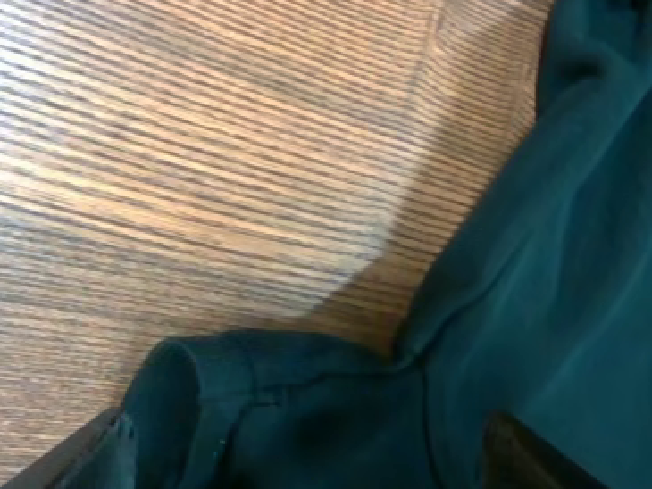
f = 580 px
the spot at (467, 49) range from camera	0.179 m
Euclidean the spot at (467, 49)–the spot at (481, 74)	0.009 m
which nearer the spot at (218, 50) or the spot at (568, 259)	the spot at (218, 50)
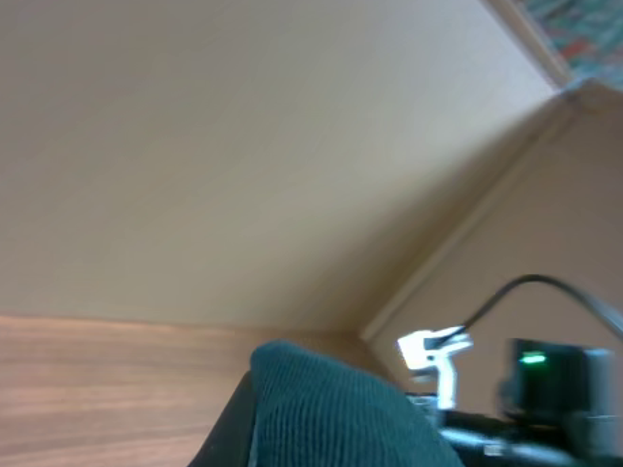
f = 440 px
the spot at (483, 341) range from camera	0.977 m
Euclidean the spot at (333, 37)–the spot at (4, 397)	0.655 m
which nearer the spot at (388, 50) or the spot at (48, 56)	the spot at (48, 56)
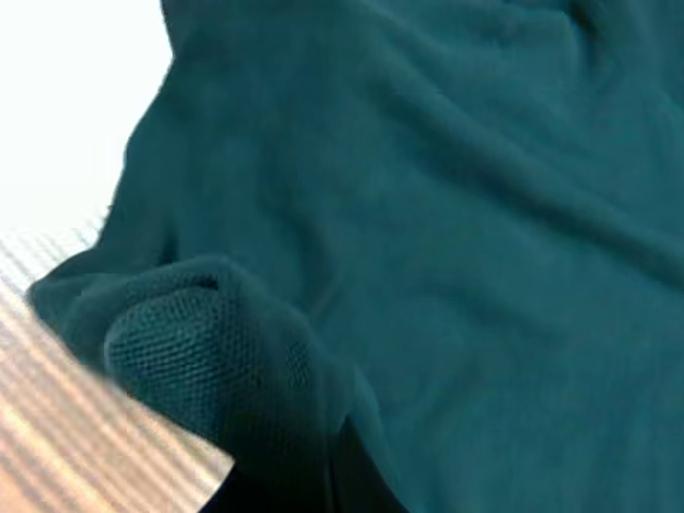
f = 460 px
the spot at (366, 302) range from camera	0.226 m
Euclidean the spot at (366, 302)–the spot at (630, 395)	0.169 m
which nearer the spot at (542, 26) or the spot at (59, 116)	the spot at (59, 116)
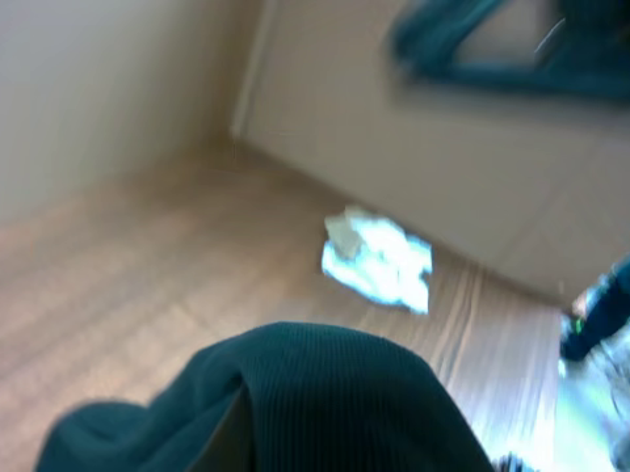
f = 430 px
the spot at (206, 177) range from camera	0.834 m
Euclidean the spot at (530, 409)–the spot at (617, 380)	1.633 m
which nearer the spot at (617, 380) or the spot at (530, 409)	the spot at (530, 409)
